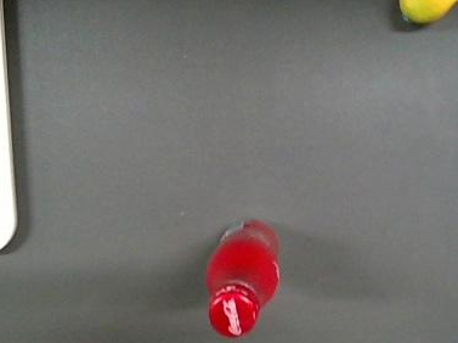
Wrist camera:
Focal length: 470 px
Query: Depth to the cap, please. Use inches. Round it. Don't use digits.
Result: ten inches
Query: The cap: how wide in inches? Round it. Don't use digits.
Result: one inch
